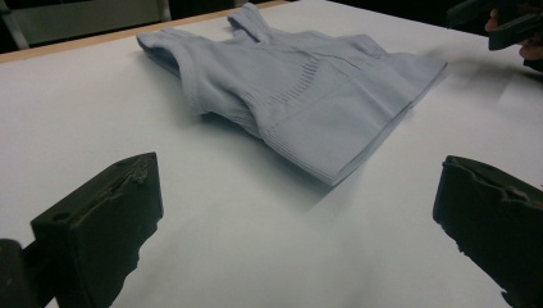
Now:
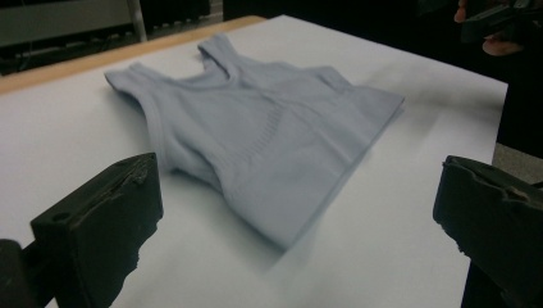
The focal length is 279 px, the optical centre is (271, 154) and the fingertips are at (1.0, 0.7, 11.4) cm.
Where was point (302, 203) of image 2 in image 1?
[343, 145]
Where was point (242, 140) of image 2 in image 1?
[277, 86]
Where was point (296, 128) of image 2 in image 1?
[334, 79]
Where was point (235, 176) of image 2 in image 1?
[271, 114]
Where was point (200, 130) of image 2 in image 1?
[233, 75]
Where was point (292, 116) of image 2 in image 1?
[329, 67]
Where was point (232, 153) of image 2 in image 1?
[267, 95]
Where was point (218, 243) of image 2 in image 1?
[252, 182]
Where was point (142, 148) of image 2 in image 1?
[172, 99]
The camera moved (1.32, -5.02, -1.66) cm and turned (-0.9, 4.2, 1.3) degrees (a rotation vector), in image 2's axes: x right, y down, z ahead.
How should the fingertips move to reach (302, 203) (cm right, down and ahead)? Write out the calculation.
In image 1: (343, 145)
Lens distortion: small
Without the rotation = (343, 145) rotated by (0.9, -4.2, -1.3) degrees = (321, 139)
Shift in y = 139 - 203 = -64 px
Pixels from centre = 139 - 154 = -15 px
Depth = (focal length * move down - pixels from centre * move ahead) / shift = (279 * (-5.02) - (-15) * (-1.66)) / (-64) = (-1400.58 - 24.9) / (-64) = -1425.48 / (-64) = 22.3 cm
Right of the camera = (x - centre x) * depth / focal length = (302 - 271) * 22.3 / 279 = 2.5 cm
Down from the camera = (y - centre y) * depth / focal length = (203 - 154) * 22.3 / 279 = 3.9 cm
Offset = (right, down, depth) - fingertips = (2.5, 3.9, 22.3) - (1.0, 0.7, 11.4) = (1.5, 3.2, 10.9) cm
Between the fingers? no
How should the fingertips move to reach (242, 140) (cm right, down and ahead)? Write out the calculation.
In image 1: (277, 86)
Lens distortion: small
Without the rotation = (277, 86) rotated by (0.9, -4.2, -1.3) degrees = (255, 81)
Shift in y = 81 - 140 = -59 px
Pixels from centre = 81 - 154 = -73 px
Depth = (focal length * move down - pixels from centre * move ahead) / shift = (279 * (-5.02) - (-73) * (-1.66)) / (-59) = (-1400.58 - 121.18) / (-59) = -1521.76 / (-59) = 25.8 cm
Right of the camera = (x - centre x) * depth / focal length = (242 - 271) * 25.8 / 279 = -2.7 cm
Down from the camera = (y - centre y) * depth / focal length = (140 - 154) * 25.8 / 279 = -1.3 cm
Offset = (right, down, depth) - fingertips = (-2.7, -1.3, 25.8) - (1.0, 0.7, 11.4) = (-3.7, -2.0, 14.4) cm
Between the fingers? no
